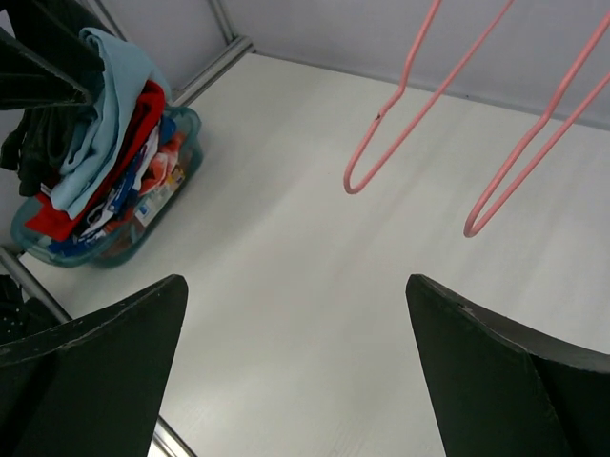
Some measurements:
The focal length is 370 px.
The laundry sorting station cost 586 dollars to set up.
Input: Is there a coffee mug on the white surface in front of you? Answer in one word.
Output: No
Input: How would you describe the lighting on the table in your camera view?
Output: Soft and slightly dim
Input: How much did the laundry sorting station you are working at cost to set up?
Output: It cost 586 dollars to set up.
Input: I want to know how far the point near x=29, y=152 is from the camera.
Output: 48.4cm.
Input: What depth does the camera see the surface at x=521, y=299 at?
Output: 45.5cm.
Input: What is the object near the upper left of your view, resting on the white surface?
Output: It is a translucent bluish-green basket filled with fabric items.
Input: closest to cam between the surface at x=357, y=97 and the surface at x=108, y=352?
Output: The surface at x=108, y=352.
